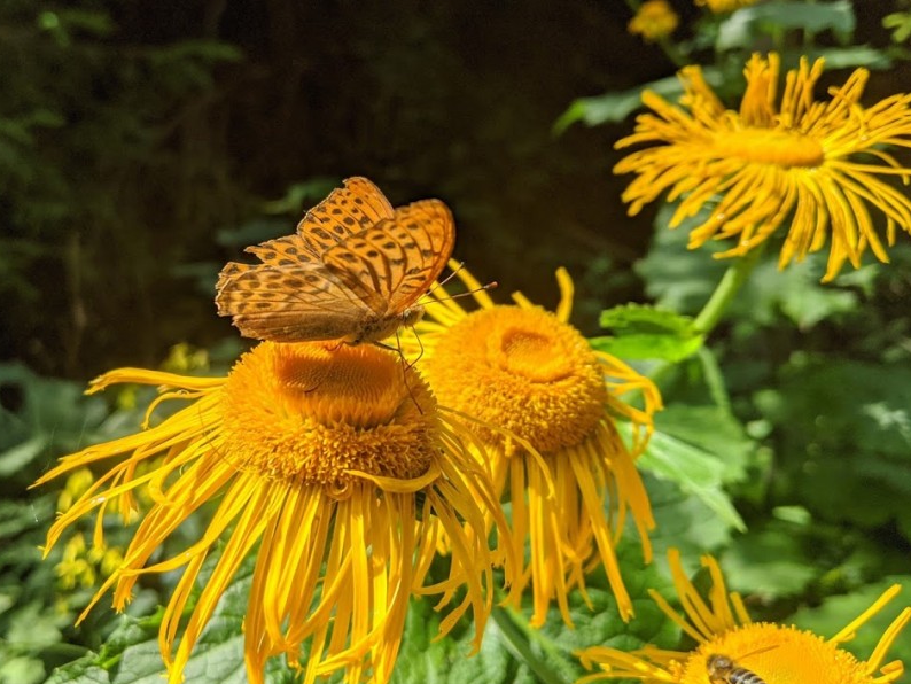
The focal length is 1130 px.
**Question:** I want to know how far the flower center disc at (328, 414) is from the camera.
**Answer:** Roughly 17.6 cm from the viewpoint.

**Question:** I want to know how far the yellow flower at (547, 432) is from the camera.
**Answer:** Roughly 20.1 cm from the viewpoint.

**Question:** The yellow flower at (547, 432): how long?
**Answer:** About 6.9 cm, I think.

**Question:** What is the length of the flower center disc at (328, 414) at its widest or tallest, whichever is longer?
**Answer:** Somewhere around 4.0 cm.

